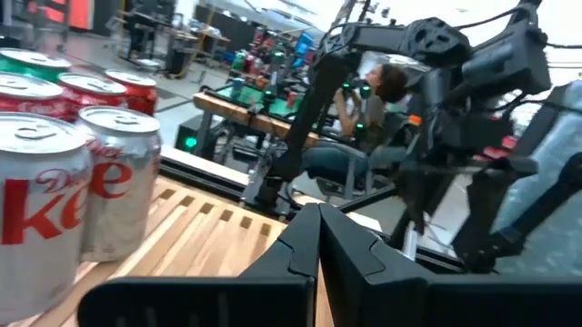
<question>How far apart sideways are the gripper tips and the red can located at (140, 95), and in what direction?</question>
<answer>left: 7.3 inches</answer>
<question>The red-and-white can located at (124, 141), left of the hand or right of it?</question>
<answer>left</answer>
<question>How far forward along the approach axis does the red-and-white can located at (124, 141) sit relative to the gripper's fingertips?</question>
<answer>approx. 4.5 inches</answer>
